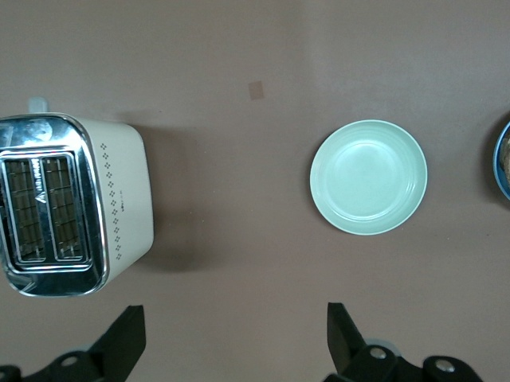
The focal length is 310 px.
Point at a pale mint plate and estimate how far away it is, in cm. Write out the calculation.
Pixel: (369, 167)
Opposite edges: (310, 177), (426, 177)
Span in the image = 426 − 310 = 116 px
Actual span ≈ 20.0 cm
Distance = focal length × actual span / span in the image = 310 × 20.0 / 116 = 53.4 cm
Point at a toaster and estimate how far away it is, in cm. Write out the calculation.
Pixel: (76, 224)
Opposite edges: (76, 118), (76, 294)
Span in the image = 294 − 118 = 176 px
Actual span ≈ 23.7 cm
Distance = focal length × actual span / span in the image = 310 × 23.7 / 176 = 41.7 cm
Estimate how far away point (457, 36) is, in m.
0.510
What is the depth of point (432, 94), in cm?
52.6
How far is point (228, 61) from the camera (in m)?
0.537
